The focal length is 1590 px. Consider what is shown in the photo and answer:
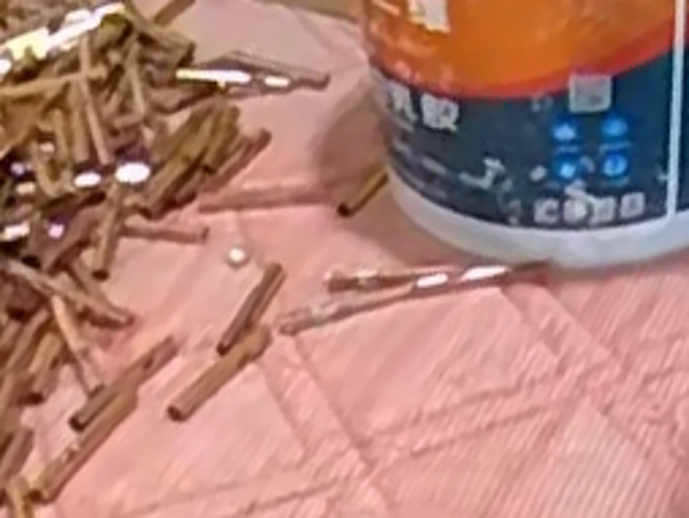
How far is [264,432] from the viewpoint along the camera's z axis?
1.983 feet

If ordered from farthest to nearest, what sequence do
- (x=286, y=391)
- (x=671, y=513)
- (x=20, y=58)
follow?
(x=20, y=58), (x=286, y=391), (x=671, y=513)

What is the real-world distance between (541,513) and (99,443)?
166mm

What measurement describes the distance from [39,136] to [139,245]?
3.03 inches

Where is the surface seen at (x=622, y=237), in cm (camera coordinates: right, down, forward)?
(11.7, -0.9, 66.2)

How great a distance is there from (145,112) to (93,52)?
6.4 centimetres

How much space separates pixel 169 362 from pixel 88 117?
0.546ft

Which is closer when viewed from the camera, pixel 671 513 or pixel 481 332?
pixel 671 513

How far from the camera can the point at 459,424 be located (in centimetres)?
59.2

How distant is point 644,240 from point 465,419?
12.6 centimetres

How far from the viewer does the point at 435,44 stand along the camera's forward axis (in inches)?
24.46

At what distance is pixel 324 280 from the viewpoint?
0.68 meters

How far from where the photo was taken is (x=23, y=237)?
28.08 inches

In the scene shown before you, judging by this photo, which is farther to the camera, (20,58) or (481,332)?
(20,58)

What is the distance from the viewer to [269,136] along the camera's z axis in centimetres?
77.1

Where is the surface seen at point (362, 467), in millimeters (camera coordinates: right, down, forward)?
(7, 75, 585)

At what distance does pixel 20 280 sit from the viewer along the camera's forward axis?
68.4 centimetres

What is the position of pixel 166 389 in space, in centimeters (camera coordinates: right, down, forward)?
(-6.7, 4.9, 62.3)

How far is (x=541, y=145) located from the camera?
0.64 meters

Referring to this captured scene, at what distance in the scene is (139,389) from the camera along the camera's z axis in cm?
62.3

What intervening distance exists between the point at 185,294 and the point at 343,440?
0.379 feet

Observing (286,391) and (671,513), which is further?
(286,391)

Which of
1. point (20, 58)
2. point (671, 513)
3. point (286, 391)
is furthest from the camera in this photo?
point (20, 58)
